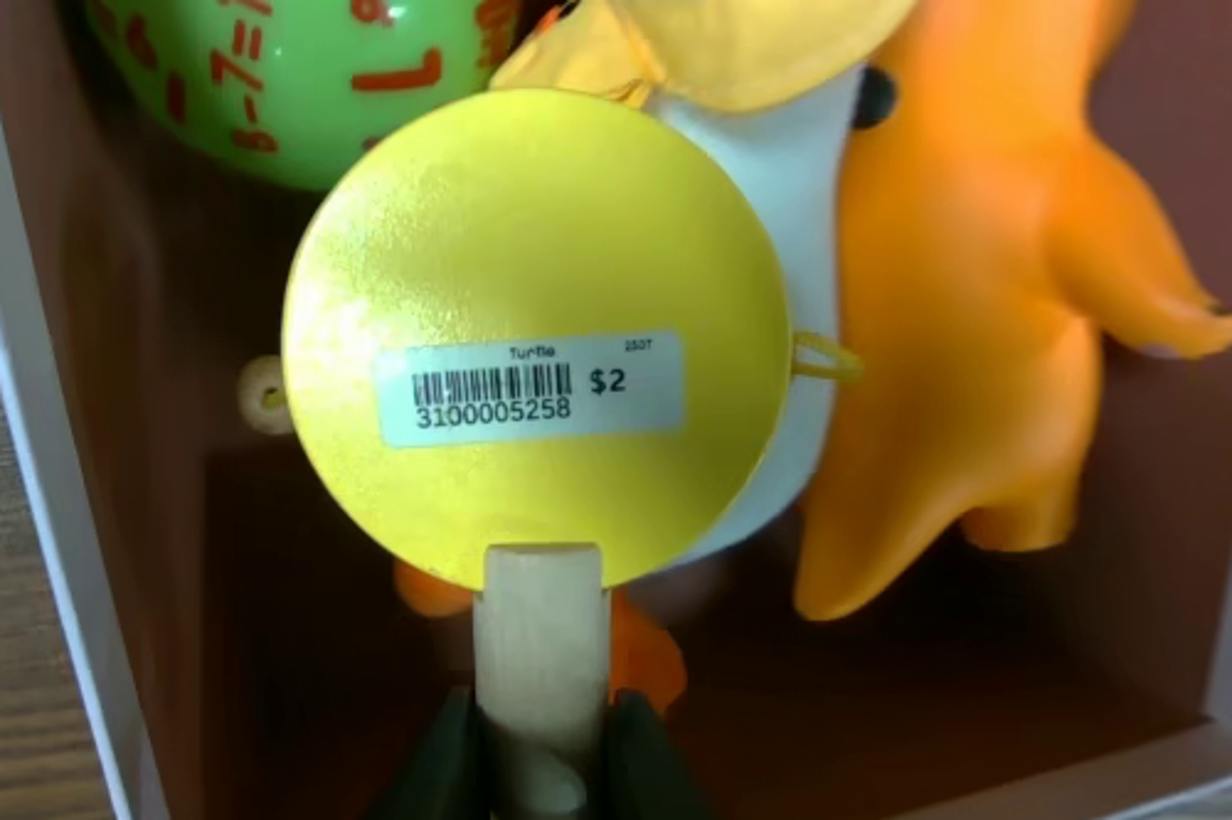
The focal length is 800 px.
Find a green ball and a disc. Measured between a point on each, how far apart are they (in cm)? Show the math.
Green ball: at (284, 82), depth ≈ 10.6 cm
Disc: at (535, 331), depth ≈ 7.7 cm
Offset in the image plane ≈ 5.0 cm
Depth offset = 10.6 - 7.7 = 2.9 cm
Straight-line distance = sqrt(offset in the image plane^2 + depth offset^2) = sqrt(5.0^2 + 2.9^2) = 5.8 cm
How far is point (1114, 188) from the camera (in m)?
0.133
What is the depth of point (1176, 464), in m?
0.157
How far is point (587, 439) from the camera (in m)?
0.079
